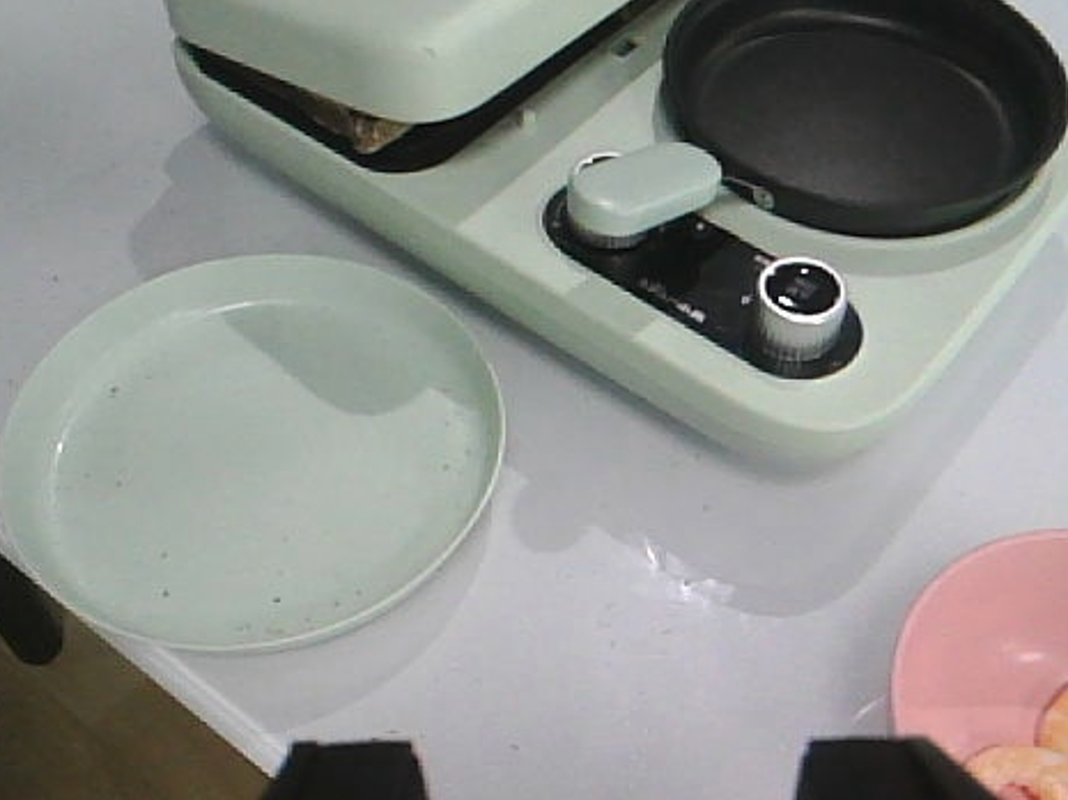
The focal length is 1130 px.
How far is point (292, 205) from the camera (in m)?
0.53
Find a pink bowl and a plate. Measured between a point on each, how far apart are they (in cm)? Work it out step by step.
Pink bowl: at (1034, 612), depth: about 38.4 cm
Plate: at (253, 451), depth: about 44.3 cm
Offset across the image: about 28.7 cm
Depth offset = 44.3 - 38.4 = 5.9 cm
Total distance = sqrt(offset across the image^2 + depth offset^2) = sqrt(28.7^2 + 5.9^2) = 29.3 cm
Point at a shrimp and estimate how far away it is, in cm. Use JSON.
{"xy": [1043, 773], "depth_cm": 36.9}
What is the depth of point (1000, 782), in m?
0.37
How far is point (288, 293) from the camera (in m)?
0.48
